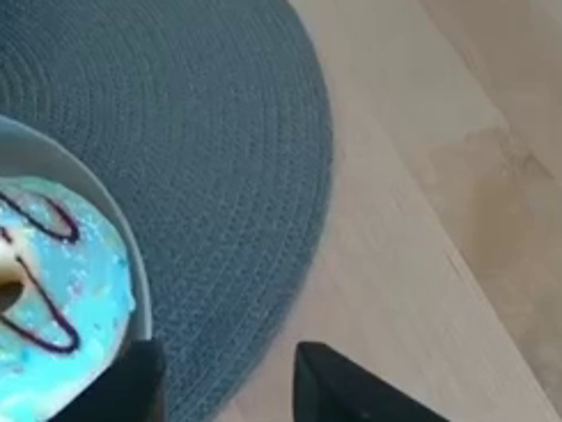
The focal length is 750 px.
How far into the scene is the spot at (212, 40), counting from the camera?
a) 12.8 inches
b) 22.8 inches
a) 12.8 inches
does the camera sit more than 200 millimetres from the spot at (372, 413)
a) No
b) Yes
a) No
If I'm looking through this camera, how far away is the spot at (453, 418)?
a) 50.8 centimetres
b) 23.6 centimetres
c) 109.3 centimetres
b) 23.6 centimetres
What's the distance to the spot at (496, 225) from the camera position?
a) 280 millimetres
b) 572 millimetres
a) 280 millimetres
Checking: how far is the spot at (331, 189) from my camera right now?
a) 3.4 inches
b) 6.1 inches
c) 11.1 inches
c) 11.1 inches
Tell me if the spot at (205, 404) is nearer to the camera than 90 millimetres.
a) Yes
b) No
b) No
